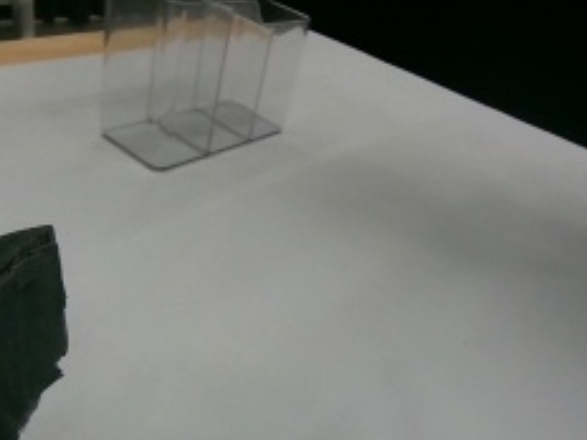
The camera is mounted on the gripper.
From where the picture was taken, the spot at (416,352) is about 10.1 inches away.
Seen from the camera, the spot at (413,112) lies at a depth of 20.6 inches.
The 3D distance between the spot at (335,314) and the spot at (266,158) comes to 5.9 inches.
